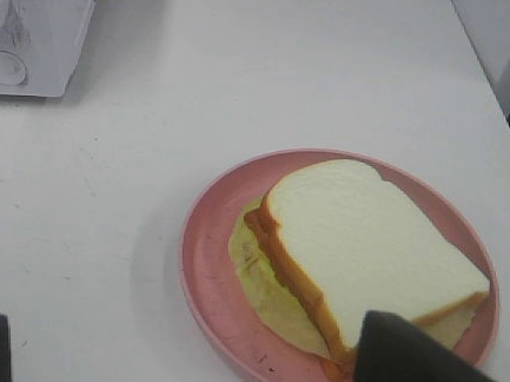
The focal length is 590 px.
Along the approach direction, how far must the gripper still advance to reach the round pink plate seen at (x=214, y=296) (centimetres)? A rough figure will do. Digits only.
26

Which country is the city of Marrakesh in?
Morocco

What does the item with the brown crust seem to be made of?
Sliced white bread

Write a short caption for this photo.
Sandwich on a pink plate

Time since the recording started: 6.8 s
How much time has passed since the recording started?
6.8 seconds have passed since the recording started.

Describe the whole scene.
A sandwich made with white bread sits on a round pink plate on a pale, flat surface. Part of a grey object shows in the top left corner, and dark, blurry shapes that look like gripper fingers come in from the bottom and left edges.

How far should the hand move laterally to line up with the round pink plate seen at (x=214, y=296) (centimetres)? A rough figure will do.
right by 3

